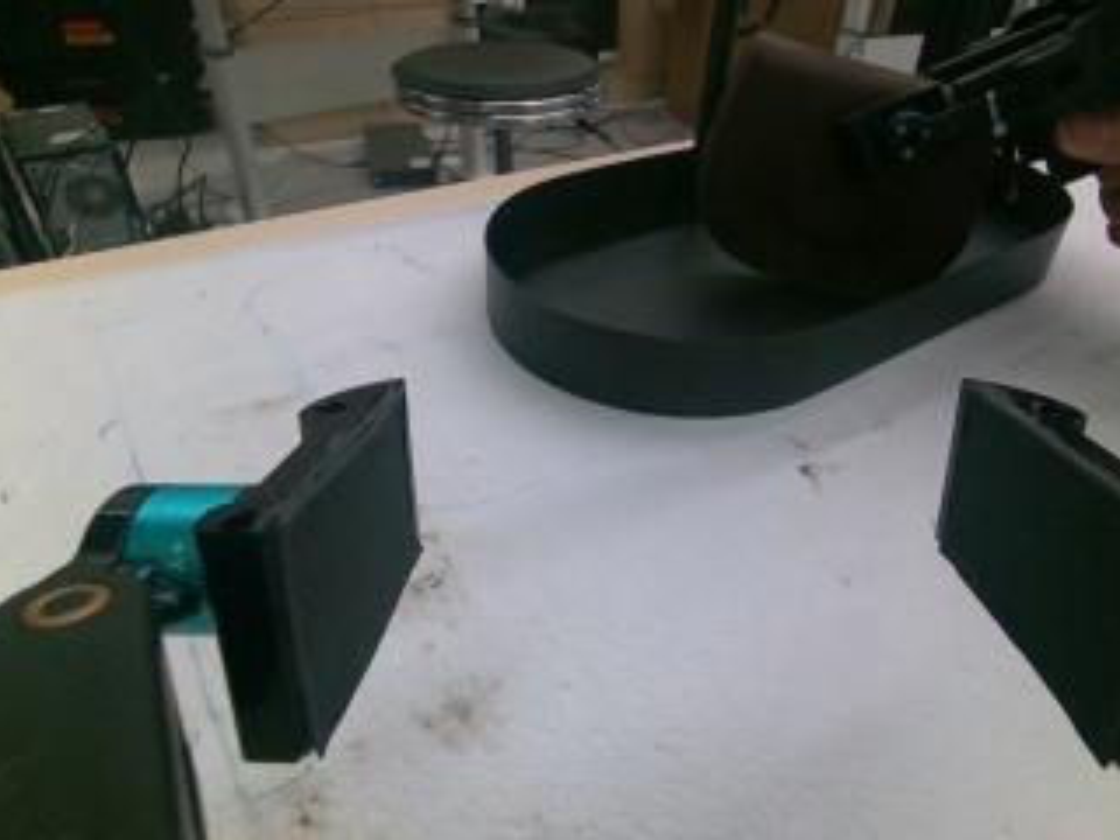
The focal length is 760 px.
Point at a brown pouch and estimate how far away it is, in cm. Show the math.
Pixel: (845, 236)
Opposite edges: (710, 137), (975, 215)
Span in the image = √((975 − 710)² + (215 − 137)²) = 276 px
Real span ≈ 10.7 cm
Depth = focal length × real span ÷ span in the image = 760 × 10.7 ÷ 276 = 29.5 cm
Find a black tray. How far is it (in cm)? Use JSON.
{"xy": [635, 257], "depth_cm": 35.9}
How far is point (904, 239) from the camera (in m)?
0.301
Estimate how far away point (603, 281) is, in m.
0.338
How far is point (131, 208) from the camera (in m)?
1.398
